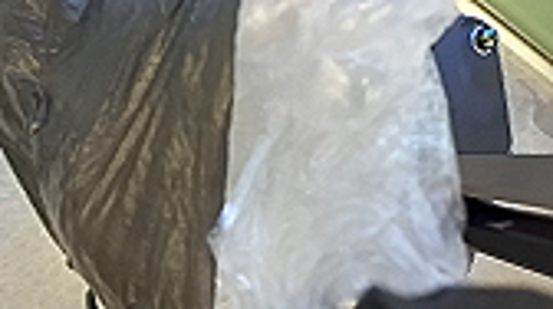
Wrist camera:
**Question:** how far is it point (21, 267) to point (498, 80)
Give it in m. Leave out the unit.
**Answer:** 0.961

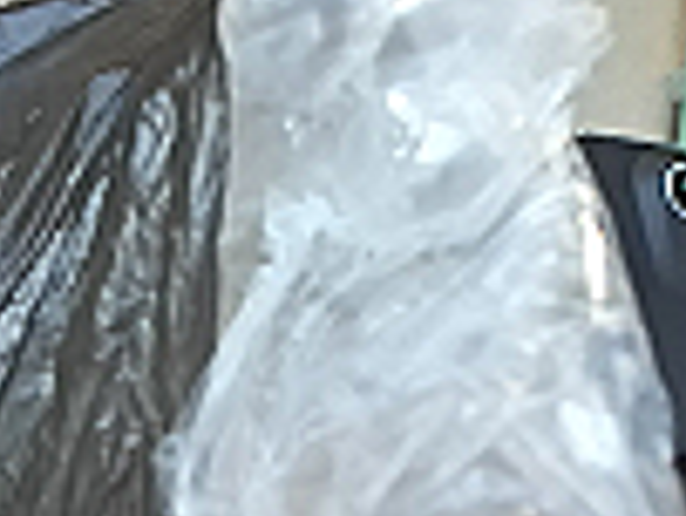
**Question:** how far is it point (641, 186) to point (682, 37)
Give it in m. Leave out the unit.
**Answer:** 0.579

